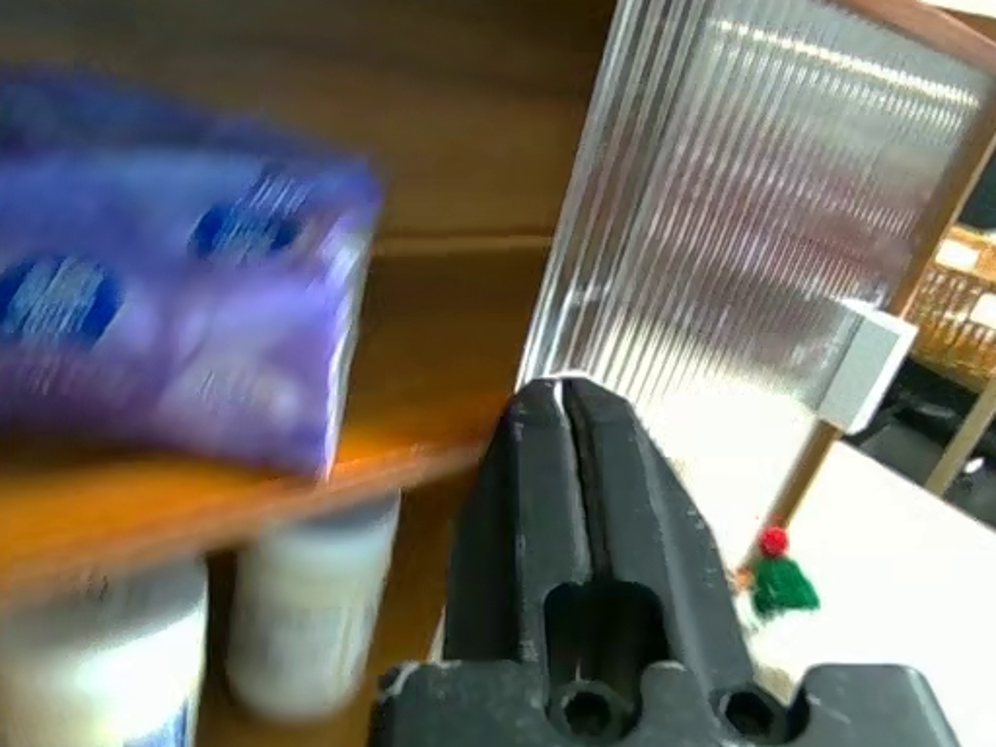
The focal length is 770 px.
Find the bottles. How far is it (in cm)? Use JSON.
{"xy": [306, 596], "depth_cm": 24.8}
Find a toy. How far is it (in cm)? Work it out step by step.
Position in the image: (777, 580)
Endpoints: (752, 588), (797, 565)
Span in the image = √((797 − 752)² + (588 − 565)²) = 51 px
Physical span ≈ 2.2 cm
Distance from the camera = focal length × physical span / span in the image = 770 × 2.2 / 51 = 33.2 cm
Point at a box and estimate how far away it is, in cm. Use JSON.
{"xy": [121, 308], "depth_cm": 15.3}
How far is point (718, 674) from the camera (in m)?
0.065
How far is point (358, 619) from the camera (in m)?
0.257
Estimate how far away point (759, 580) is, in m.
0.337
